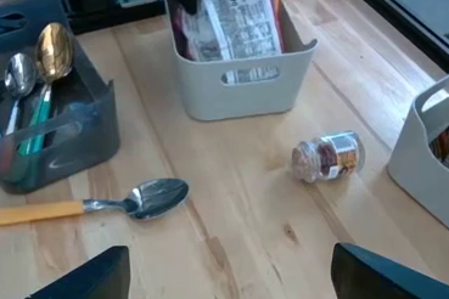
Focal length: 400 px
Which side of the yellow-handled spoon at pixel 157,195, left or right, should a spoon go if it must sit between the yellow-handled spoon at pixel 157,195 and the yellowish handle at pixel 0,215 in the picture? left
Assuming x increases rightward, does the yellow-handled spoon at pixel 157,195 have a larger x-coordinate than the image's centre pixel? no
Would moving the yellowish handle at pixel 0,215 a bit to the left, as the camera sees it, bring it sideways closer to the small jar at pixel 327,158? no
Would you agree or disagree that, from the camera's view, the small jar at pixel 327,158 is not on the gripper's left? agree
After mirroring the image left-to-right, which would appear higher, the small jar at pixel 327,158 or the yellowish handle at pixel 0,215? the small jar
